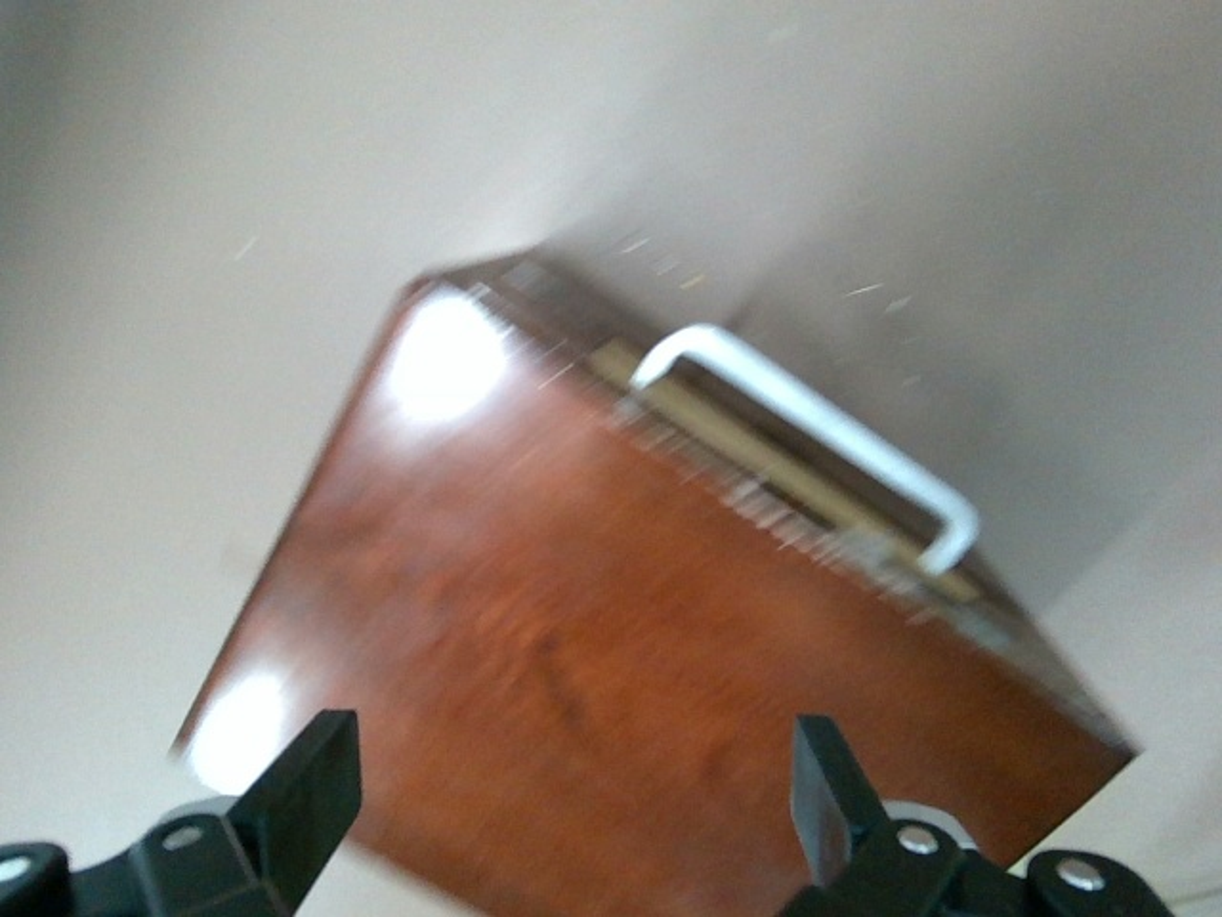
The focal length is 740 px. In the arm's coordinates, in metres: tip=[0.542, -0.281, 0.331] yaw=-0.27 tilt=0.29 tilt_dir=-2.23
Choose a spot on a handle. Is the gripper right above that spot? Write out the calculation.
Handle: pixel (707, 344)
Where the gripper would land: (627, 512)
Offset right in the picture ≈ 0.030 m
Offset up in the picture ≈ 0.054 m
Picture right, in the arm's axes = (cos(yaw), sin(yaw)) = (cos(-0.27), sin(-0.27)) = (0.964, -0.267)
Picture up, in the arm's axes = (-sin(yaw), cos(yaw)) = (0.267, 0.964)
Move = offset right × picture right + offset up × picture up = 0.030 × (0.964, -0.267) + 0.054 × (0.267, 0.964) = (0.043, 0.044) m
Goal = tip + move = (0.542, -0.281) + (0.043, 0.044) = (0.585, -0.237) m
Length of the move = √(0.043² + 0.044²) = 0.062 m
Lined up (within 0.02 m)? 0.062 ≥ 0.02, so no
